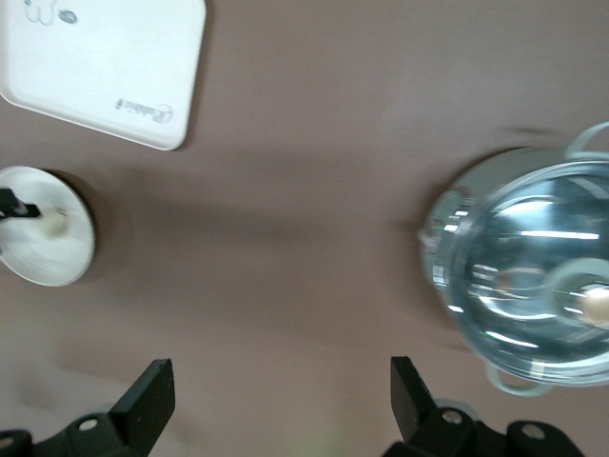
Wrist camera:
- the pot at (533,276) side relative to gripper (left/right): Right.
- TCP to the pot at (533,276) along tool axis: 27.1 centimeters.
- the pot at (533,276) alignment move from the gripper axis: Right: 28.5 centimeters, down: 2.8 centimeters.
